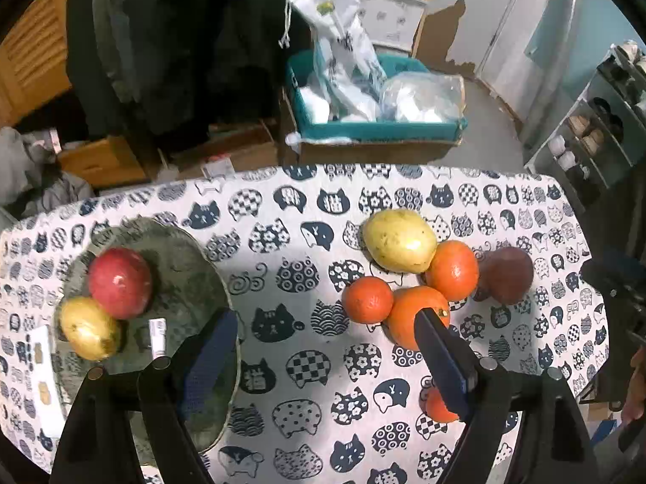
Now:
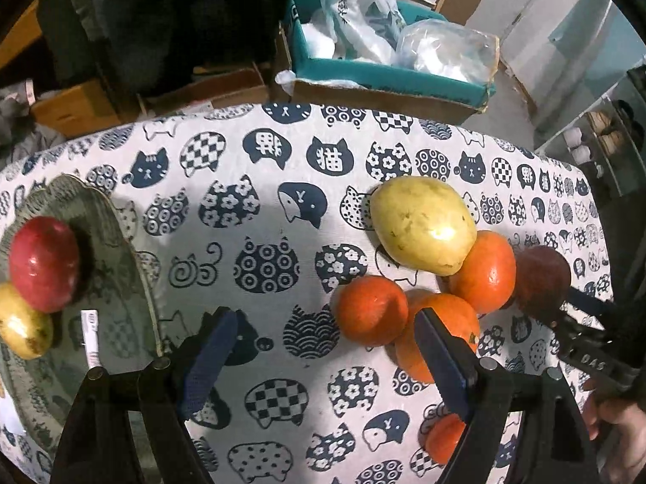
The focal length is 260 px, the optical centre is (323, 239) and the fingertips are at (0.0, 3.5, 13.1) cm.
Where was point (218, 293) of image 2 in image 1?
[266, 294]
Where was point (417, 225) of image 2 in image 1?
[391, 241]
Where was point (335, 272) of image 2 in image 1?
[343, 278]
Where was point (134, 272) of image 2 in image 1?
[201, 288]
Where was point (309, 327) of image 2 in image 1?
[328, 314]
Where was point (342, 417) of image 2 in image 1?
[356, 381]
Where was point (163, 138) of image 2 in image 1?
[213, 193]
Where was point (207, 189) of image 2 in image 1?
[252, 229]
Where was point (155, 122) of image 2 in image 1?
[204, 181]
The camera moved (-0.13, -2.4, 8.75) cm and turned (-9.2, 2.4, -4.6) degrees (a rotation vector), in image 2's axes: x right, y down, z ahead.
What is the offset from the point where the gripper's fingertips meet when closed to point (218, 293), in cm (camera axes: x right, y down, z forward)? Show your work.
Match in image 1: (266, 294)
Lens distortion: small
Corrected for the turn = (266, 294) rotated by (9.2, -2.4, 4.6) degrees = (253, 247)
Disparity in y = 247 - 293 = -46 px
Pixels from centre = 247 - 239 = 8 px
Depth = (focal length * move down - pixels from centre * move ahead) / disparity = (260 * (-2.4) - 8 * 8.75) / (-46) = (-624 - 70) / (-46) = -694 / (-46) = 15.1 cm
Right of the camera ≈ -6.6 cm
Down from the camera ≈ 3.4 cm
From the fingertips = (right, down, depth) - fingertips = (-6.6, 3.4, 15.1) - (0.0, 3.5, 13.1) = (-6.6, -0.1, 2.0) cm
Would the fingertips close on that exact spot? no
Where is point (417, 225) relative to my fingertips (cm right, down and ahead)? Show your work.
Match in image 1: (391, 241)
Lens distortion: small
Corrected for the turn = (391, 241) rotated by (9.2, -2.4, 4.6) degrees = (381, 204)
Disparity in x = 381 - 417 = -36 px
Pixels from centre = 381 - 323 = 58 px
Depth = (focal length * move right - pixels from centre * move ahead) / disparity = (260 * (-0.13) - 58 * 8.75) / (-36) = (-33.8 - 507.5) / (-36) = -541.3 / (-36) = 15.0 cm
Right of the camera ≈ 5.7 cm
Down from the camera ≈ -0.8 cm
From the fingertips = (right, down, depth) - fingertips = (5.7, -0.8, 15.0) - (0.0, 3.5, 13.1) = (5.7, -4.3, 1.9) cm
Would the fingertips close on that exact spot? no
